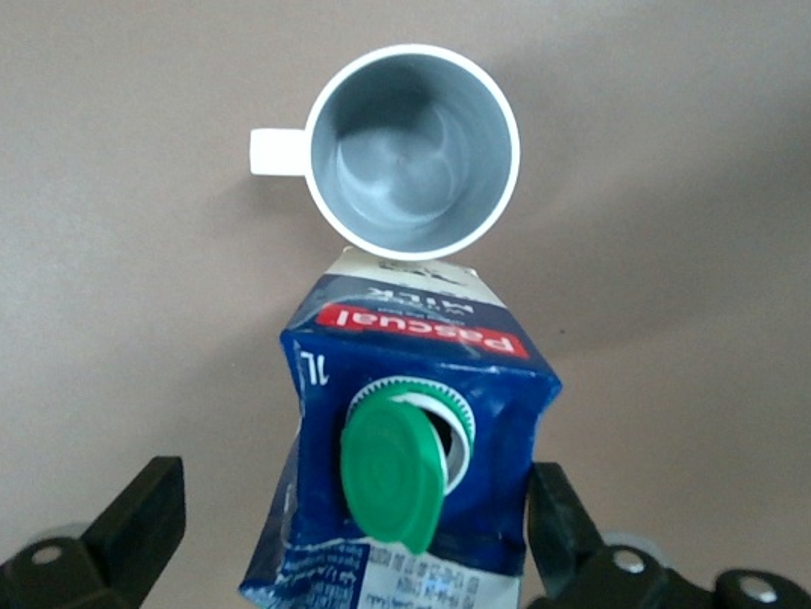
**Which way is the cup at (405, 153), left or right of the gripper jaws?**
right

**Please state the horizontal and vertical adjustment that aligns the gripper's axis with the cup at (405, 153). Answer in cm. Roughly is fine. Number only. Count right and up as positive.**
2, 11

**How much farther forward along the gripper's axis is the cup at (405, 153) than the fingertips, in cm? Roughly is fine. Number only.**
16

